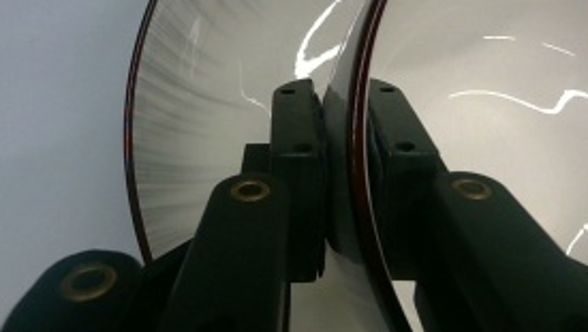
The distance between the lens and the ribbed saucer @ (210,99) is 12 centimeters.
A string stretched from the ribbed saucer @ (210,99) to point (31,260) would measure 6 centimeters.
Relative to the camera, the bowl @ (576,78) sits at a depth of 12 centimeters.
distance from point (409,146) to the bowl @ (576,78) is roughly 8 centimeters
